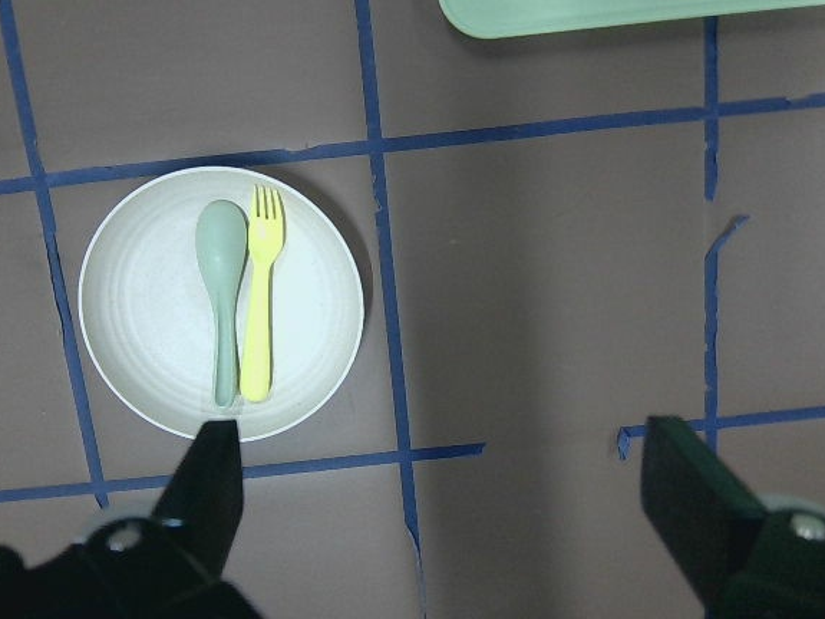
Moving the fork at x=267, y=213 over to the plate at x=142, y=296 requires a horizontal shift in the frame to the left.
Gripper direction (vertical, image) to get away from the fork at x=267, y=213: down.
